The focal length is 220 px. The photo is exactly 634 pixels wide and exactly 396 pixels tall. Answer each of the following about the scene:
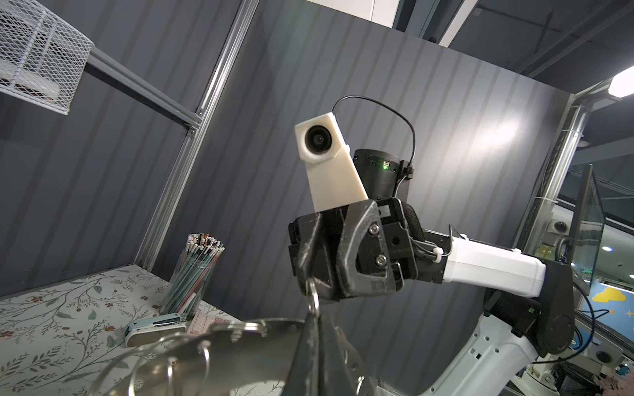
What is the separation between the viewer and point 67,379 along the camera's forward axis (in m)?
0.34

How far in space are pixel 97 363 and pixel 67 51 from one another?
1.497ft

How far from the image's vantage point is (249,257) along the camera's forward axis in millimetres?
699

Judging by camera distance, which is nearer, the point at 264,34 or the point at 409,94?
the point at 409,94

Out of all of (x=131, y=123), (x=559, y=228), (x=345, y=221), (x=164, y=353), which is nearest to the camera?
(x=164, y=353)

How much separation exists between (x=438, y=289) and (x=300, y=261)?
26.28 inches

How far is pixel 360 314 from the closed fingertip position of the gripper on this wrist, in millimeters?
642

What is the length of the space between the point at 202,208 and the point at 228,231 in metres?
0.12

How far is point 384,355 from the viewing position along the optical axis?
650mm

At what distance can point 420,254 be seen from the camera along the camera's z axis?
0.24 metres

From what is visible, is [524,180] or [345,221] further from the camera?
[524,180]

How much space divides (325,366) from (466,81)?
826 mm

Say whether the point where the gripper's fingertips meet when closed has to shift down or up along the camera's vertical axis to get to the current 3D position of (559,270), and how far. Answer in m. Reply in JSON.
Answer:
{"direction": "down", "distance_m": 0.043}

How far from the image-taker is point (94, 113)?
0.46m

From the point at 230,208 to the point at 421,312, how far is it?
0.65 m

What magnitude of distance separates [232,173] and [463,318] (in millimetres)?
800

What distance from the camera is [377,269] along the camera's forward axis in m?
0.16

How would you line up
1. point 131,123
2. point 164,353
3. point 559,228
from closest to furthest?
point 164,353
point 131,123
point 559,228

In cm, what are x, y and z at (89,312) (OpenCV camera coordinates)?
(-47.0, 22.0, 45.9)

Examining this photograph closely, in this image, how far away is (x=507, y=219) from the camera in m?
0.63

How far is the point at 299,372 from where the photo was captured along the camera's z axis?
6.4cm

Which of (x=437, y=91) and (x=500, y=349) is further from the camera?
(x=437, y=91)

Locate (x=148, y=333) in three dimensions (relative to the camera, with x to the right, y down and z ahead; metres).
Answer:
(-0.335, 0.251, 0.441)

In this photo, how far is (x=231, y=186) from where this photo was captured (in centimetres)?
71.5

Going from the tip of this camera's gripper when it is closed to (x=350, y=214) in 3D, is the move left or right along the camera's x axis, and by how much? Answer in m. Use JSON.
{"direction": "right", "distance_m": 0.024}

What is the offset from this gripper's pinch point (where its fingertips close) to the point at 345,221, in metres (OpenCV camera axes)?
(0.020, -0.037, 0.054)

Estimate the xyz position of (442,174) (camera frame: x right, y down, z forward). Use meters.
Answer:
(0.371, -0.067, 0.655)
